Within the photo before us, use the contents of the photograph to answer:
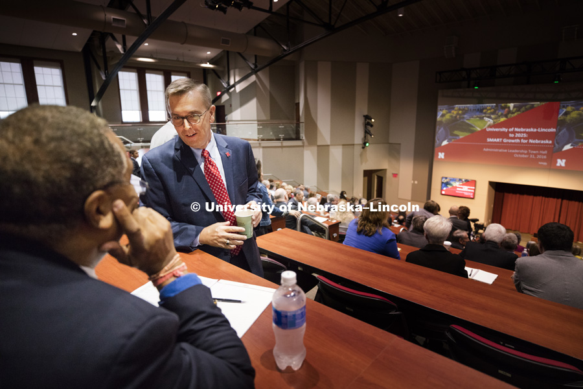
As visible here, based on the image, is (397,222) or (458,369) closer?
(458,369)

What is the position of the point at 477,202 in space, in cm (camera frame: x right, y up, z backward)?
(633, -28, -1039)

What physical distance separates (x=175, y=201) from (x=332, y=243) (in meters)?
1.11

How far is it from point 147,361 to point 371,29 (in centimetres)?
1344

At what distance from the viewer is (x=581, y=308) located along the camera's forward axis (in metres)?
2.11

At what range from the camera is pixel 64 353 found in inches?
17.4

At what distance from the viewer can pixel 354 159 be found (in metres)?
12.5

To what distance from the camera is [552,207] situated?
9633 mm

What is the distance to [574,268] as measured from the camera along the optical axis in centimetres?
221

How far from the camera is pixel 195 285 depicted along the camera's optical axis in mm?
674

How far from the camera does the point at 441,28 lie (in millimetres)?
10812

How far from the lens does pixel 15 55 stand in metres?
9.80

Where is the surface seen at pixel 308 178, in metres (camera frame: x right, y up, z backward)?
(0.65, 0.63, -12.06)

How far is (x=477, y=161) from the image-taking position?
10164 mm

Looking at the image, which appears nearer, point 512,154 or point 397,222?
point 397,222

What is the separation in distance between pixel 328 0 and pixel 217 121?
264 inches

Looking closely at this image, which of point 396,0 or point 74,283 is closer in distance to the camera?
point 74,283

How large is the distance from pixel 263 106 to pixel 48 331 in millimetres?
12773

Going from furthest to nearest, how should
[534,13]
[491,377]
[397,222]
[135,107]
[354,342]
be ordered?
1. [135,107]
2. [534,13]
3. [397,222]
4. [354,342]
5. [491,377]

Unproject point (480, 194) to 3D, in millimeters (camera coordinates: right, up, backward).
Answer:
(6365, 11, -10297)

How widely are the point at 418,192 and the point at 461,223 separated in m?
6.60

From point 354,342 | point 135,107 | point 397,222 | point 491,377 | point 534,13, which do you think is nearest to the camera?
point 491,377

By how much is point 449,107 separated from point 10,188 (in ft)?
39.6
